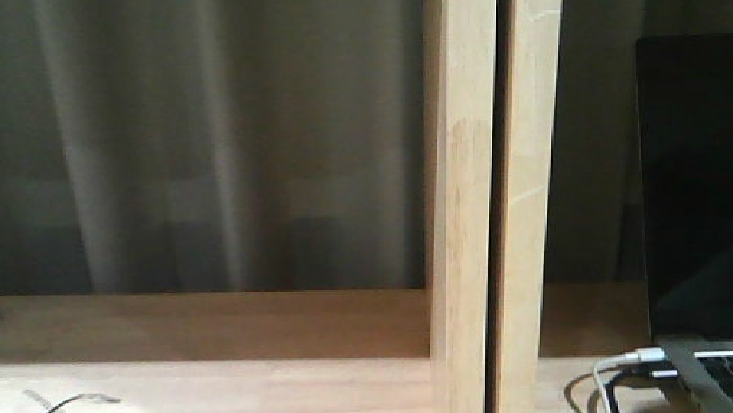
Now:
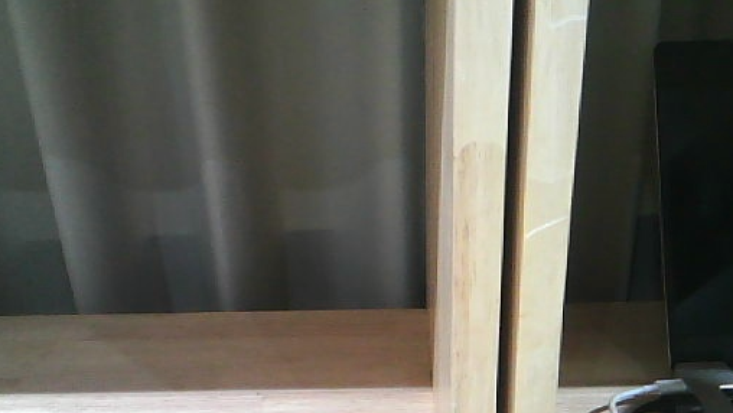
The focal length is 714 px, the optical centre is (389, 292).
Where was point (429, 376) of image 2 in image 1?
[426, 347]
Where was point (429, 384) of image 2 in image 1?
[426, 355]
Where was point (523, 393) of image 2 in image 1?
[508, 345]
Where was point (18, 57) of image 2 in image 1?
[40, 51]
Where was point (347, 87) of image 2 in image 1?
[349, 80]
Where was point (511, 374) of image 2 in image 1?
[498, 329]
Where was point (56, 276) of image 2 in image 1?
[74, 261]
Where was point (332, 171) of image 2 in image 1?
[336, 160]
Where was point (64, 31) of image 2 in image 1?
[84, 27]
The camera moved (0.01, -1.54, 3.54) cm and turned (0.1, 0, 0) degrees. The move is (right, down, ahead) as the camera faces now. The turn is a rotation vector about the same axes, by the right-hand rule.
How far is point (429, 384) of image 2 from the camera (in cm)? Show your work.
Same point in image 1: (426, 355)
Lens distortion: small
Without the rotation = (426, 355) rotated by (-0.1, 0, 0) degrees = (426, 356)
Parallax in y = 356 − 384 = -28 px
Pixels from centre = 356 − 292 = 64 px
Depth = (focal length × move down − pixels from centre × move ahead) / parallax = (714 × (-1.54) − 64 × 3.54) / (-28) = (-1099.56 − 226.56) / (-28) = -1326.12 / (-28) = 47.4 cm
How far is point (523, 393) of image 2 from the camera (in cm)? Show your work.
Same point in image 1: (508, 345)
Lens distortion: small
Without the rotation = (508, 345) rotated by (-0.1, 0, 0) degrees = (508, 346)
Parallax in y = 346 − 393 = -47 px
Pixels from centre = 346 − 292 = 54 px
Depth = (focal length × move down − pixels from centre × move ahead) / parallax = (714 × (-1.54) − 54 × 3.54) / (-47) = (-1099.56 − 191.16) / (-47) = -1290.72 / (-47) = 27.5 cm
